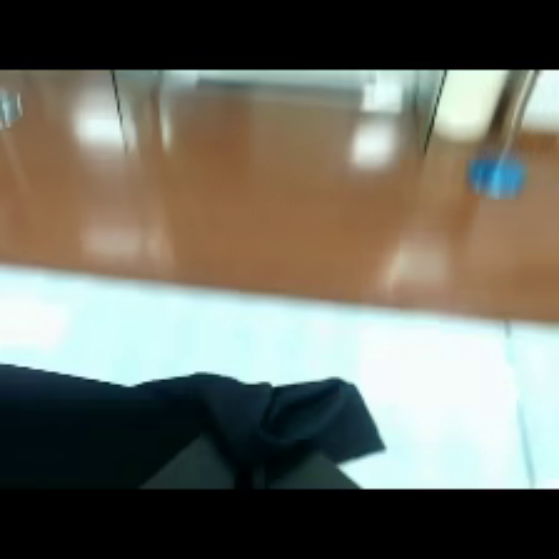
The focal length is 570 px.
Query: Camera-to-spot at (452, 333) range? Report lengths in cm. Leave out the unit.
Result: 85.5
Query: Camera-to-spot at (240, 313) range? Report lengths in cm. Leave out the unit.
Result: 88.1
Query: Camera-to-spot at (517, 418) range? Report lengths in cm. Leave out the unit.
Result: 75.9
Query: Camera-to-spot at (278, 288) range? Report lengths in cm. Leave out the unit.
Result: 91.5
